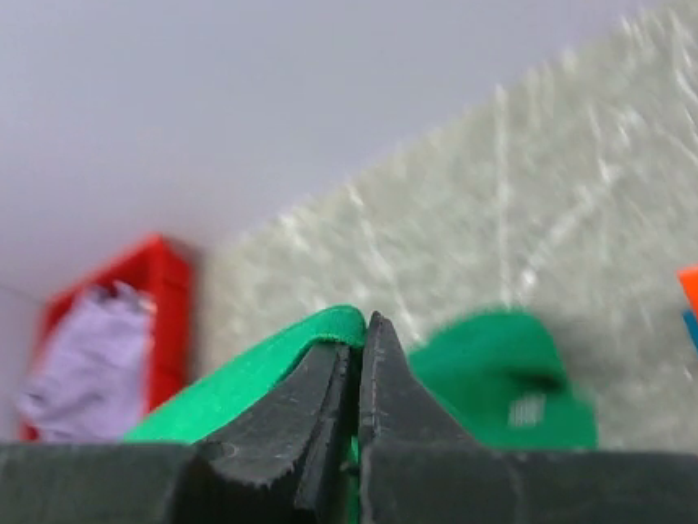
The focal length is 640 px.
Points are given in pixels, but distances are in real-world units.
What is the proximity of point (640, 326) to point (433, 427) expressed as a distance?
0.556 m

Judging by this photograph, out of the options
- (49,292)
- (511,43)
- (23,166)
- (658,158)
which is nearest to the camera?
(658,158)

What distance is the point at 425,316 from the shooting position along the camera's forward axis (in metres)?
0.725

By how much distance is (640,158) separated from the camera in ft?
2.107

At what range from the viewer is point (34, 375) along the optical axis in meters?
0.992

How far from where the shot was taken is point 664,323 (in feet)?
1.844

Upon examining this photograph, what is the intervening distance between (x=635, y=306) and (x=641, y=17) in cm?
35.6

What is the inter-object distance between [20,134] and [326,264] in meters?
0.414

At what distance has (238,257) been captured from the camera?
976 millimetres

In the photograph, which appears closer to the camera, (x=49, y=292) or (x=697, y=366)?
(x=697, y=366)

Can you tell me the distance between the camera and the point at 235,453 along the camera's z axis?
75 millimetres

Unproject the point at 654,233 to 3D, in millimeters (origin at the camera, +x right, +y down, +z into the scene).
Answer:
(296, -28, 601)

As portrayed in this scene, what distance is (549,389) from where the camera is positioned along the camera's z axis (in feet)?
1.898

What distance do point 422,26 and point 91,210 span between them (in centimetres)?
53.8

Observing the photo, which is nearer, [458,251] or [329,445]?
[329,445]

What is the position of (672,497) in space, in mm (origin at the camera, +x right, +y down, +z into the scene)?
(16, 12, 31)

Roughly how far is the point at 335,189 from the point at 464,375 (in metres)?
0.395

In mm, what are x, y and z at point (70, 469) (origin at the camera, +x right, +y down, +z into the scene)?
(-14, 11, 34)

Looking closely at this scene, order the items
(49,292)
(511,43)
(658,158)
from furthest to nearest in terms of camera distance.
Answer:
(49,292), (511,43), (658,158)

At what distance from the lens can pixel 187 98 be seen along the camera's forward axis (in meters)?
0.782

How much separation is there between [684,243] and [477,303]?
21.6 centimetres

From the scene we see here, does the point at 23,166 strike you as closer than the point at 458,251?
No

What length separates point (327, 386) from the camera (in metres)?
0.102
